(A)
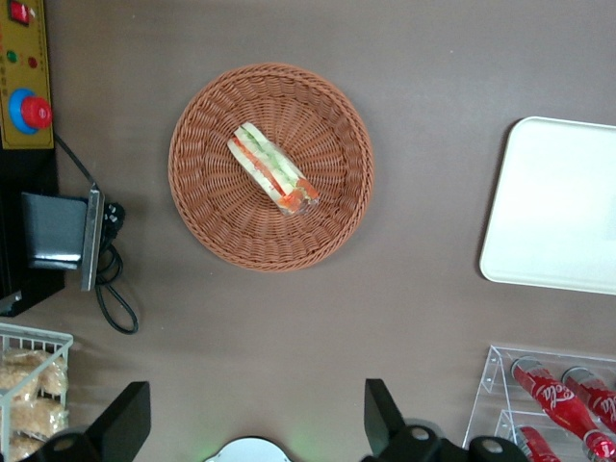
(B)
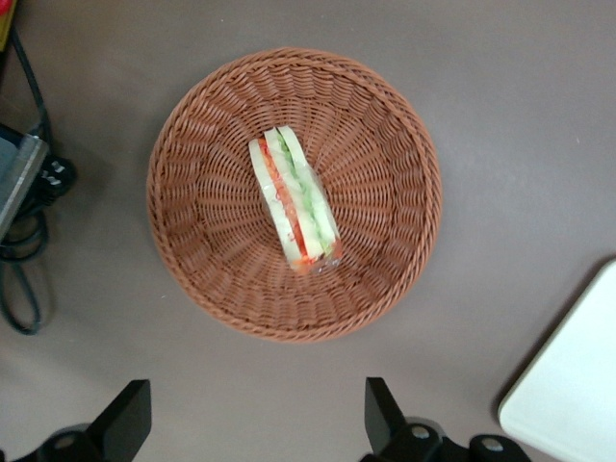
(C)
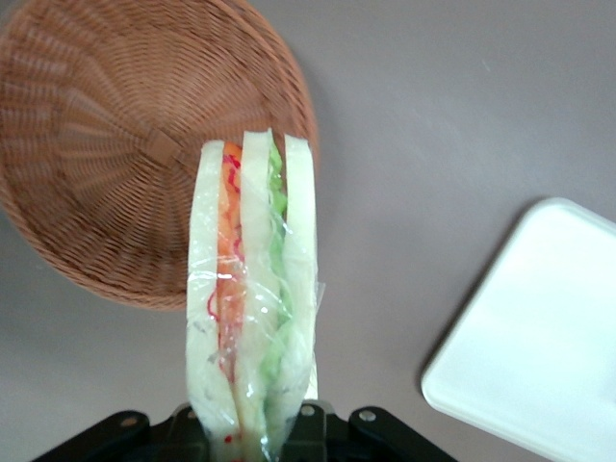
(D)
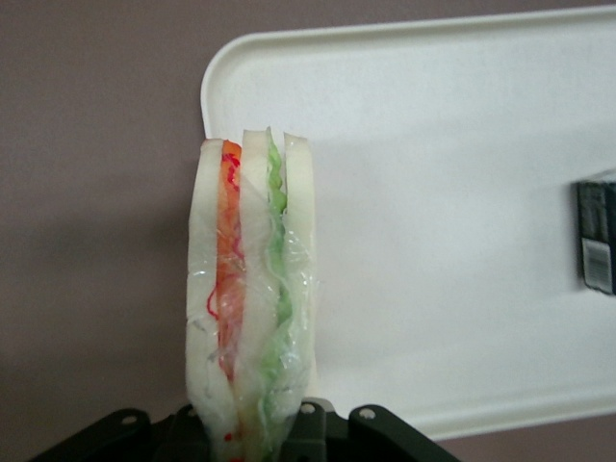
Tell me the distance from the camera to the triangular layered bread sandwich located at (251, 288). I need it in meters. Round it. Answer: 0.11 m
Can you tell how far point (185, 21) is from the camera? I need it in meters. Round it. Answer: 0.21 m
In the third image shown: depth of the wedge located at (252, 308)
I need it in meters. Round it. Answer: 0.11 m
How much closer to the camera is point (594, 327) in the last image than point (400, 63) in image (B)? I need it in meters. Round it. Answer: 0.13 m
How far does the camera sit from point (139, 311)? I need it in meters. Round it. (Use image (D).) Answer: 0.24 m
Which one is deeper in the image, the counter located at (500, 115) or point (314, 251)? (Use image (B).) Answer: The counter located at (500, 115)
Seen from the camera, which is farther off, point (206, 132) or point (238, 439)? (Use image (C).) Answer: Point (206, 132)
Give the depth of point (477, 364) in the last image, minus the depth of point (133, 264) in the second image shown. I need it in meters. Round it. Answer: -0.18 m
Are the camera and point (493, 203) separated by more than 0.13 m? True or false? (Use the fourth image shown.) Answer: True
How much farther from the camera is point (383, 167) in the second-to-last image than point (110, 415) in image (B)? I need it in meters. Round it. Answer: 0.26 m
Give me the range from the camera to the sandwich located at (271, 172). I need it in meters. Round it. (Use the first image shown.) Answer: 0.48 m
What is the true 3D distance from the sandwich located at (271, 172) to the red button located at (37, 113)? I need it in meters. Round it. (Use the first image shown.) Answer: 0.33 m
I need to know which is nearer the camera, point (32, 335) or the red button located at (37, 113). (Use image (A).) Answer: The red button located at (37, 113)
